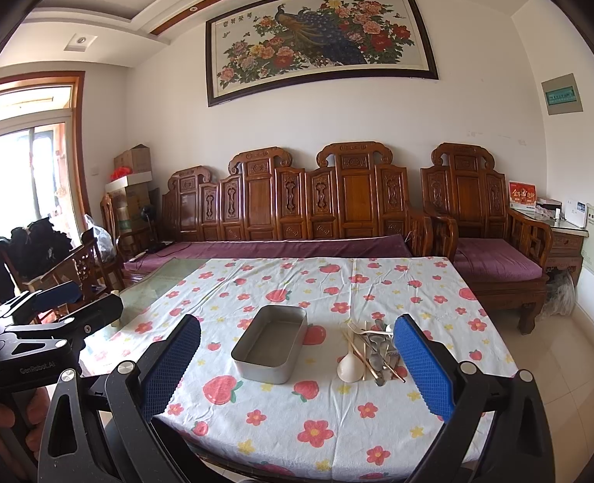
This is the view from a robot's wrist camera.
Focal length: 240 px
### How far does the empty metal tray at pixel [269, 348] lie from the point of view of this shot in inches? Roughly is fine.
20 inches.

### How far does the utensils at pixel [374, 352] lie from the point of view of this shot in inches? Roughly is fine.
18 inches.

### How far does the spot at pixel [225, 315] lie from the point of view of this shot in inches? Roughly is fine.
26 inches.

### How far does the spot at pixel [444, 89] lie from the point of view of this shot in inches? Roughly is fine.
47 inches.

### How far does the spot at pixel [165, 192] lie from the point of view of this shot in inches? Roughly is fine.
81 inches.

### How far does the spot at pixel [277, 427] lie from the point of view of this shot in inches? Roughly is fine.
12 inches.

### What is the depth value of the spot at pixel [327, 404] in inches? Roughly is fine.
14 inches.

